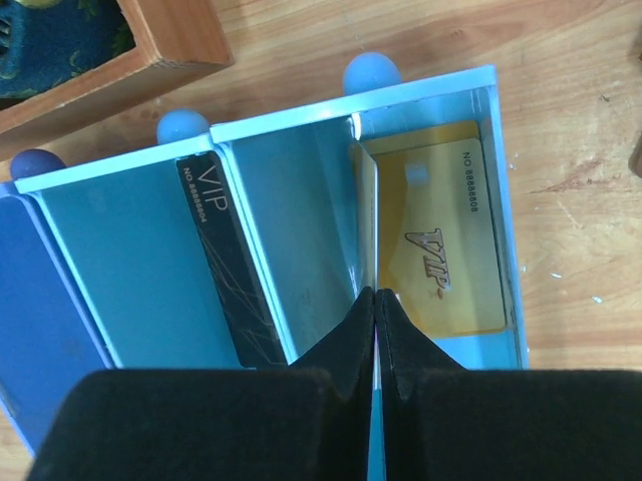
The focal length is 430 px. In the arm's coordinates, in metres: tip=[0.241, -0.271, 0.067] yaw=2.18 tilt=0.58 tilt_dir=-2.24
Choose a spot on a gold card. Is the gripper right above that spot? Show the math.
Gold card: at (439, 271)
Going straight down, the gripper lands at: (401, 253)
Error right in the image ≈ 0.018 m
Error up in the image ≈ -0.007 m
Image right, in the arm's axes = (cos(yaw), sin(yaw)) = (cos(2.18), sin(2.18)) = (-0.572, 0.820)
Image up, in the arm's axes = (-sin(yaw), cos(yaw)) = (-0.820, -0.572)
Move = error right × image right + error up × image up = 0.018 × (-0.572, 0.820) + (-0.007) × (-0.820, -0.572) = (-0.005, 0.019) m
Target = tip + move = (0.241, -0.271) + (-0.005, 0.019) = (0.236, -0.252) m
Distance to move = √((-0.005)² + 0.019²) = 0.01965 m
Lined up (within 0.02 m)? 0.01965 < 0.02, so yes
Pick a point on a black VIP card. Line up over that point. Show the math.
Black VIP card: at (247, 316)
Going straight down, the gripper lands at: (401, 253)
Error right in the image ≈ -0.072 m
Error up in the image ≈ -0.035 m
Image right, in the arm's axes = (cos(yaw), sin(yaw)) = (cos(2.18), sin(2.18)) = (-0.572, 0.820)
Image up, in the arm's axes = (-sin(yaw), cos(yaw)) = (-0.820, -0.572)
Move = error right × image right + error up × image up = -0.072 × (-0.572, 0.820) + (-0.035) × (-0.820, -0.572) = (0.070, -0.039) m
Target = tip + move = (0.241, -0.271) + (0.070, -0.039) = (0.311, -0.310) m
Distance to move = √(0.070² + (-0.039)²) = 0.080 m
Lined up already (within 0.02 m)? 0.080 ≥ 0.02, so no
